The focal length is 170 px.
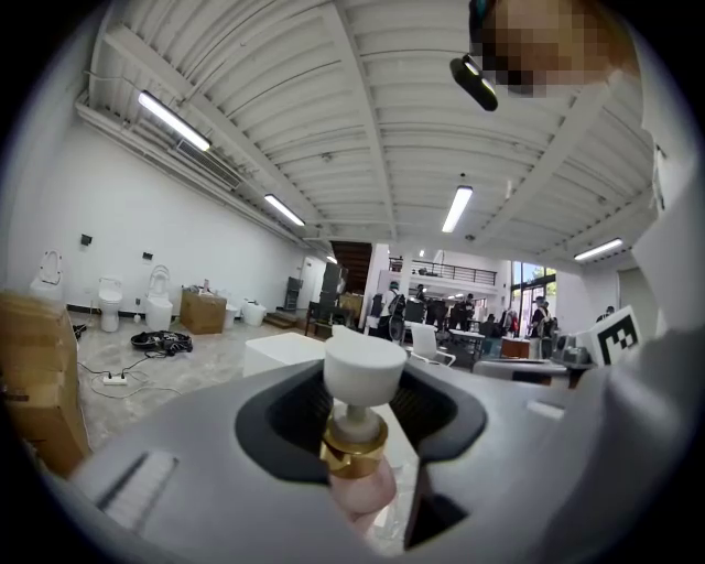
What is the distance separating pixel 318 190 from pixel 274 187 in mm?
902

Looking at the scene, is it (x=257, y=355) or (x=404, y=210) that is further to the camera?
(x=404, y=210)

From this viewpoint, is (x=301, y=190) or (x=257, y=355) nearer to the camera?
(x=257, y=355)

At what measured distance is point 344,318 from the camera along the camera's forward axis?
438.2 cm

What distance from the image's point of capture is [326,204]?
10.358ft

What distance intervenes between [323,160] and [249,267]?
3087 mm

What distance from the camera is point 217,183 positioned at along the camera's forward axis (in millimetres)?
2129

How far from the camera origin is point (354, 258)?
517.6 cm

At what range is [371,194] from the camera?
259.3cm

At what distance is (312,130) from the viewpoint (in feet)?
4.847

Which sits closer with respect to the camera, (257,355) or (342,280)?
(257,355)

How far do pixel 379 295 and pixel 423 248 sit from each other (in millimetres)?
1605

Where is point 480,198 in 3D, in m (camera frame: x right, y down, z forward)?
(1.843, -1.240, 1.981)

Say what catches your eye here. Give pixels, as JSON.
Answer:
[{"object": "bottle", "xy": [358, 424]}]

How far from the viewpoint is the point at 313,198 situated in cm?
302.2

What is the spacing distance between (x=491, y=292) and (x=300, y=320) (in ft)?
27.047

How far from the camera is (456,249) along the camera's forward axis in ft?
11.704

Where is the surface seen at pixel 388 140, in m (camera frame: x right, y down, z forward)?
(0.347, -1.569, 1.493)
